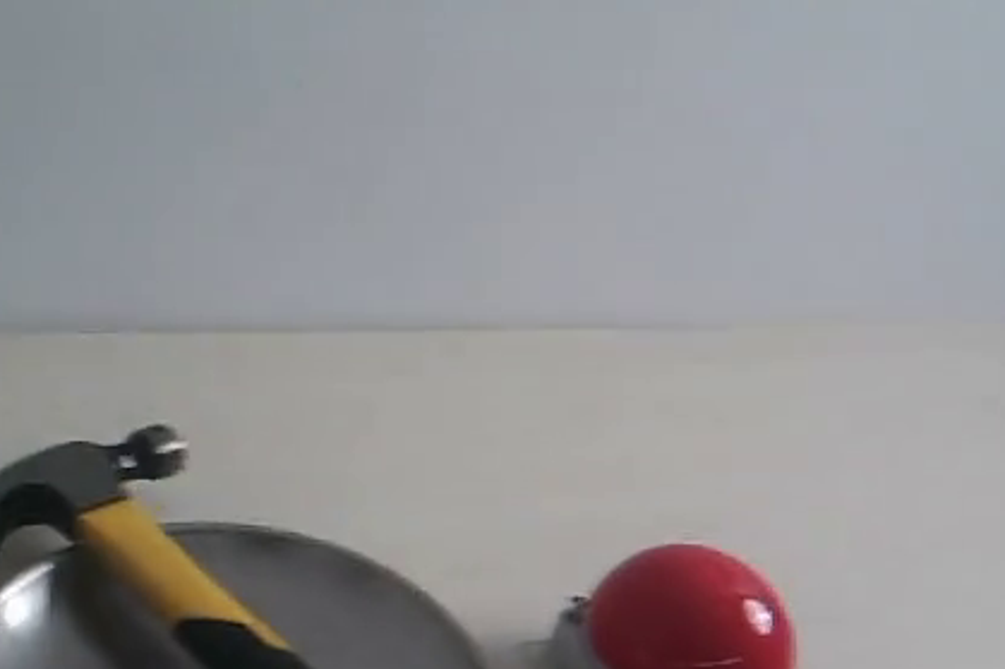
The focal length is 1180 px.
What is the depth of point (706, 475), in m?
0.683
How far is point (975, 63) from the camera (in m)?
0.795
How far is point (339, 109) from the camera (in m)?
0.604
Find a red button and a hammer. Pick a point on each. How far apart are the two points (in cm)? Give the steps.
Red button: pixel (687, 622), depth ≈ 46.9 cm
Hammer: pixel (63, 487), depth ≈ 46.7 cm
Difference across the image ≈ 25.2 cm
Depth difference = 46.9 - 46.7 = 0.2 cm
Straight-line distance = √(difference across the image² + depth difference²) = √(25.2² + 0.2²) = 25.2 cm
